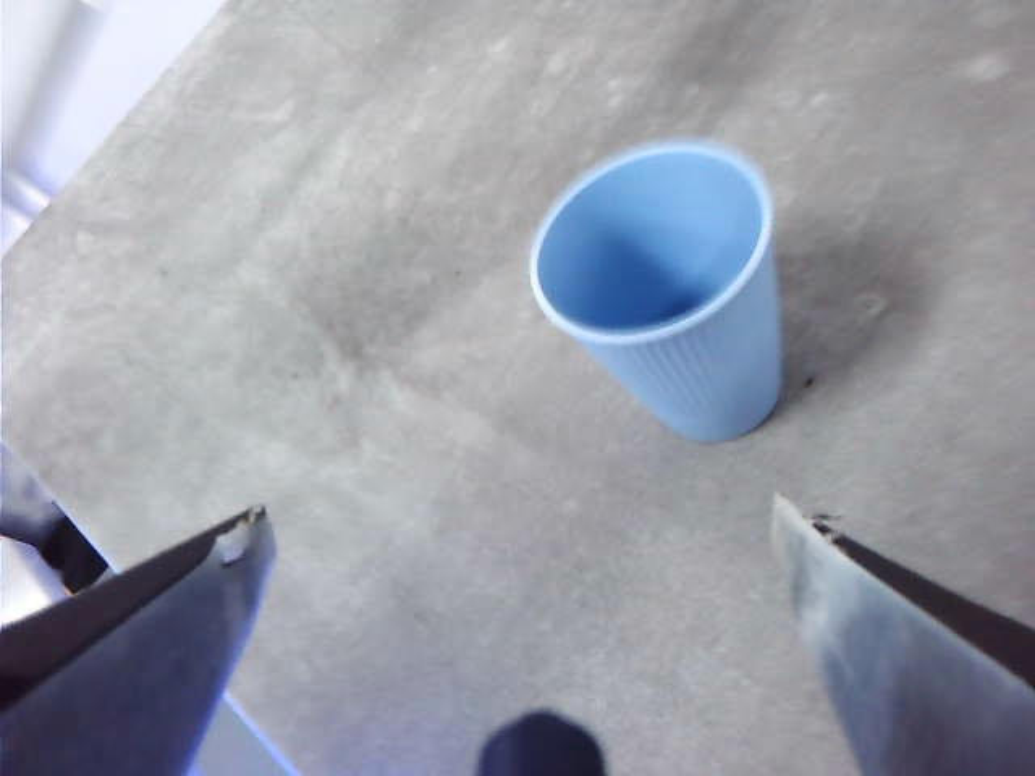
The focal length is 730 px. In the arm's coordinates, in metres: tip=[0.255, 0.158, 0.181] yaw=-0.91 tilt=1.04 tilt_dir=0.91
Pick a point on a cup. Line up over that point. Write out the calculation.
Cup: pixel (671, 283)
Where the gripper would land: (707, 714)
Error right in the image: about 0.014 m (measured parallel to the ground, though from here the point appears left of the landing spot)
Error up in the image: about 0.164 m
Image right, in the arm's axes = (cos(yaw), sin(yaw)) = (cos(-0.91), sin(-0.91)) = (0.614, -0.790)
Image up, in the arm's axes = (-sin(yaw), cos(yaw)) = (0.790, 0.614)
Move = error right * image right + error up * image up = 0.014 * (0.614, -0.790) + 0.164 * (0.790, 0.614) = (0.138, 0.090) m
New position = tip + move = (0.255, 0.158) + (0.138, 0.090) = (0.393, 0.248) m
Length of the move = sqrt(0.138^2 + 0.090^2) = 0.165 m
Already lined up (within 0.02 m)? 0.165 >= 0.02, so no
